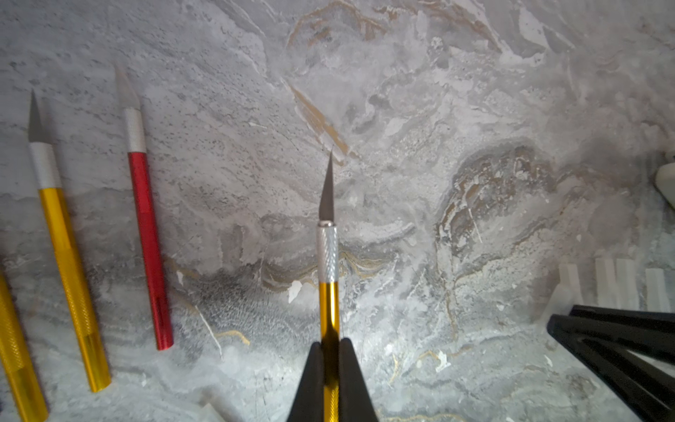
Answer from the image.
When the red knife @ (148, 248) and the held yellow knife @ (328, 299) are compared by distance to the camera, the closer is the held yellow knife.
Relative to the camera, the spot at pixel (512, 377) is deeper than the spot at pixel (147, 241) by 6.4 centimeters.
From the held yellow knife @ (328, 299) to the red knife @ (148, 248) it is 9.6 centimeters.
